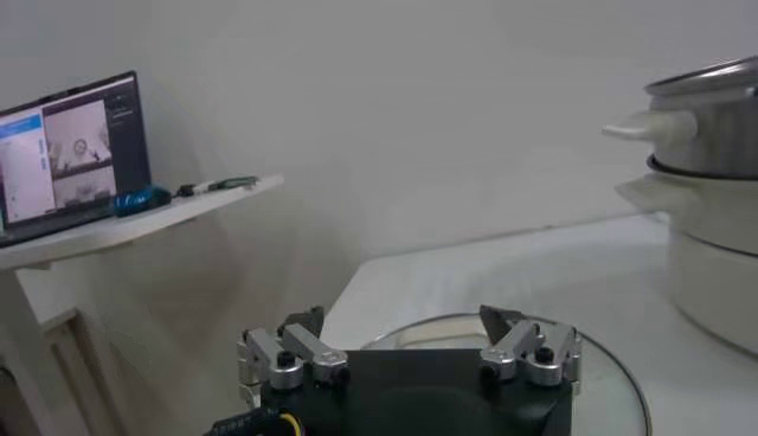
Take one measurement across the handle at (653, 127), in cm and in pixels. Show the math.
Physical size ≈ 7.5 cm
Opposite edges: (605, 126), (697, 129)
Size in the image = √((697 - 605)² + (129 - 126)²) = 92 px
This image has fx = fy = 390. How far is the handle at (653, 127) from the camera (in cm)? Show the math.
Depth = focal length · physical size / size in the image = 390 · 7.5 / 92 = 31.8 cm
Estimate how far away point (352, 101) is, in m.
0.723
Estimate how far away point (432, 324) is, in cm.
46.5
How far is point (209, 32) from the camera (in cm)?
75.0
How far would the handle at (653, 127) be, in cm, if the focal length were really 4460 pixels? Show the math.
Depth = focal length · physical size / size in the image = 4460 · 7.5 / 92 = 363.6 cm
